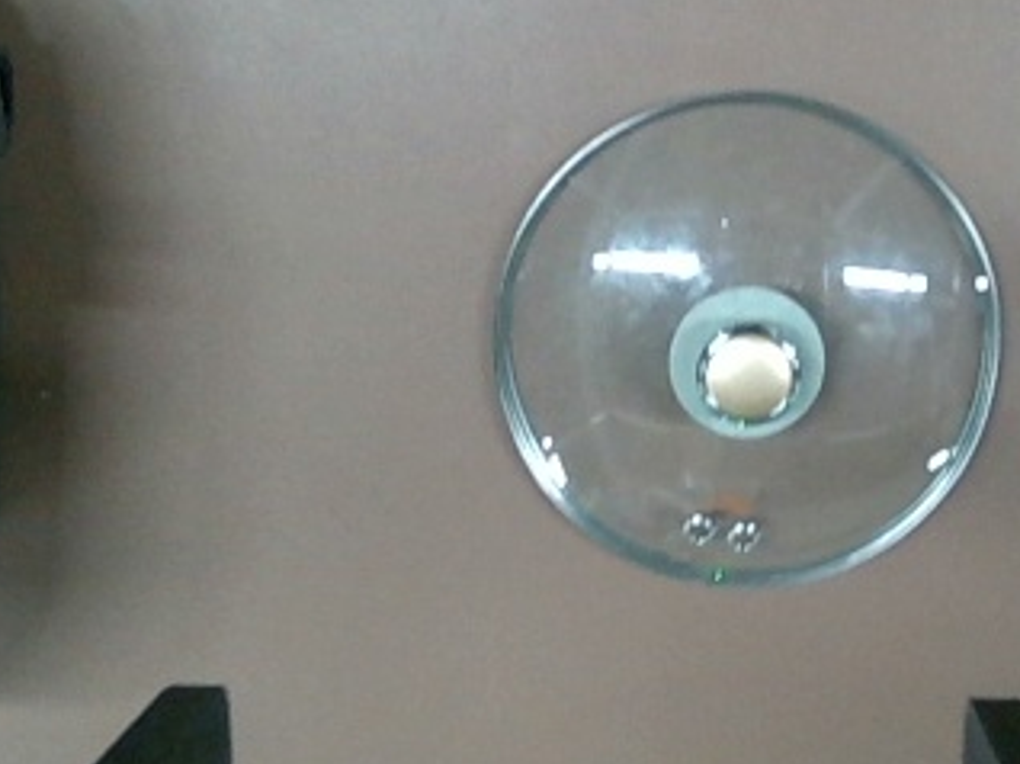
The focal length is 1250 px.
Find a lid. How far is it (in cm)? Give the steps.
Location: (748, 312)
Edge pixels: (498, 338), (999, 338)
Size in the image = 999 - 498 = 501 px
True size ≈ 24.0 cm
Depth = focal length × true size / size in the image = 1250 × 24.0 / 501 = 59.9 cm
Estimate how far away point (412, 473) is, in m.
0.614
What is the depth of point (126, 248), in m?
0.600
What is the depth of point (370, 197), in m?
0.593
